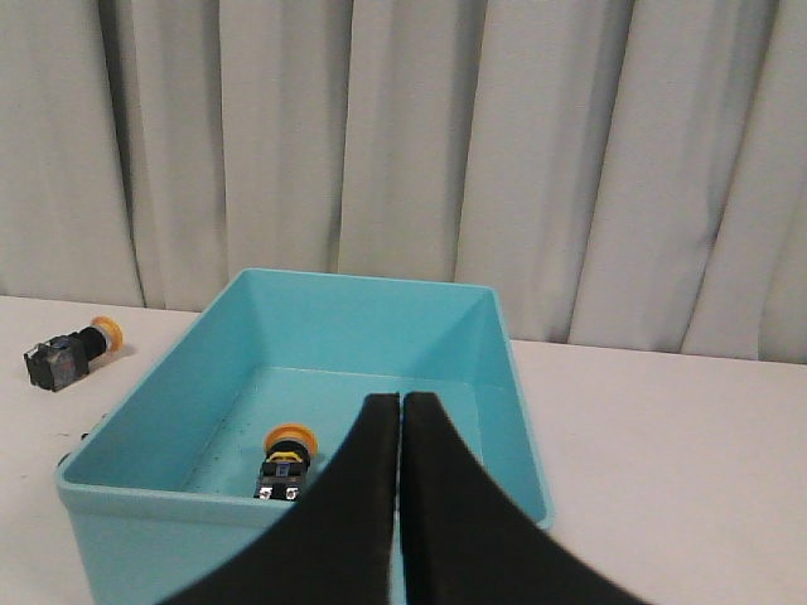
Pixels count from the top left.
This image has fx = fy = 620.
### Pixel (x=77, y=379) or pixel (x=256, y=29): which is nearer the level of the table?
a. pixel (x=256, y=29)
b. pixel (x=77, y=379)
b

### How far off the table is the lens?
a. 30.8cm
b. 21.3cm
a

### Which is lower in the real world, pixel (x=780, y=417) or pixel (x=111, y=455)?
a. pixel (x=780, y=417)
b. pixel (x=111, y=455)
a

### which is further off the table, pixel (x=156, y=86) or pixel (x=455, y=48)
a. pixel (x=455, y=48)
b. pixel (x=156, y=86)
a

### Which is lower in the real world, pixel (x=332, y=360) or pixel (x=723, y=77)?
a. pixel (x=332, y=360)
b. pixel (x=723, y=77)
a

